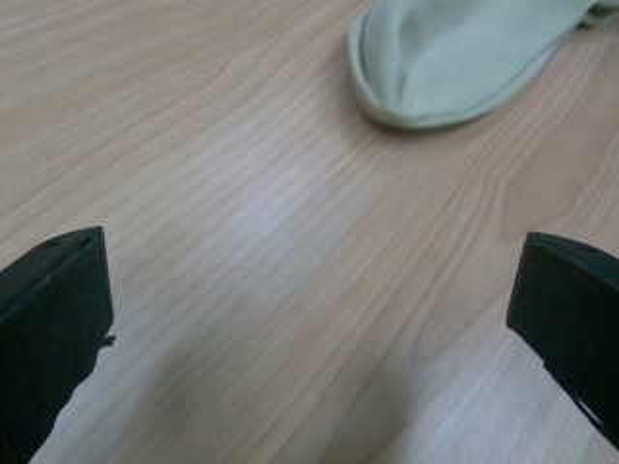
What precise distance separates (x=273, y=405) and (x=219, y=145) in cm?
9.4

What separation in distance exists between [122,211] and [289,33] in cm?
11.9

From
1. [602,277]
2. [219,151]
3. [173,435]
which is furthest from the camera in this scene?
[219,151]

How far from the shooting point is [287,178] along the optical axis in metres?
0.15

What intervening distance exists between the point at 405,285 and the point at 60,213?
0.12 metres

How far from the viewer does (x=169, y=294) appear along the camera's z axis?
0.405 ft

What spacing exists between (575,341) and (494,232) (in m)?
0.08

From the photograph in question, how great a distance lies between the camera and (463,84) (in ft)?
0.61

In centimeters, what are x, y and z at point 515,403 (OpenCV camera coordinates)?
(5.7, 4.8, 12.3)

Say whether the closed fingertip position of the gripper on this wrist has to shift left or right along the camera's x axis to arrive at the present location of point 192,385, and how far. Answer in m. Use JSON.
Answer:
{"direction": "left", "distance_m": 0.031}

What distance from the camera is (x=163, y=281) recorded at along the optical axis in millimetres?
125

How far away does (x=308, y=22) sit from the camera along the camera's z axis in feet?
0.67

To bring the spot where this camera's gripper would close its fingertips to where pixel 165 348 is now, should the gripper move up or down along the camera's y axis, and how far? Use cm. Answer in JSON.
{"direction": "down", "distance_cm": 2.6}

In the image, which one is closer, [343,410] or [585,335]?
[585,335]

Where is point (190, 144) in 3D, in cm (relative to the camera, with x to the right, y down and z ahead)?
(-4.5, -3.3, 15.5)

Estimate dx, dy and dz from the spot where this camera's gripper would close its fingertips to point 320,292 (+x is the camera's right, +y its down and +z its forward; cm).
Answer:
(0.4, 1.1, 1.8)

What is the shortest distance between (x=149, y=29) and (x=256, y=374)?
16.2cm

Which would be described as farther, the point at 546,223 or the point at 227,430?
the point at 546,223

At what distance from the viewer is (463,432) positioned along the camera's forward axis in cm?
11.6

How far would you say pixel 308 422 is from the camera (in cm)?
11.1

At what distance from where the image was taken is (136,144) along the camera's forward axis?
15.1 cm

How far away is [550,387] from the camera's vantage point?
127mm

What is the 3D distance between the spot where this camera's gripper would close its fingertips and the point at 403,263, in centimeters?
4.2

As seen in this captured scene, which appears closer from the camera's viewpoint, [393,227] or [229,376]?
[229,376]

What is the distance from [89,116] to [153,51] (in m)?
0.05

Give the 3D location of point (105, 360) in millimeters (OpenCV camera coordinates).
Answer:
(-57, 36, 111)

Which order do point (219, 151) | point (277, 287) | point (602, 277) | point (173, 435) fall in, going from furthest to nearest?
point (219, 151) > point (277, 287) > point (173, 435) > point (602, 277)
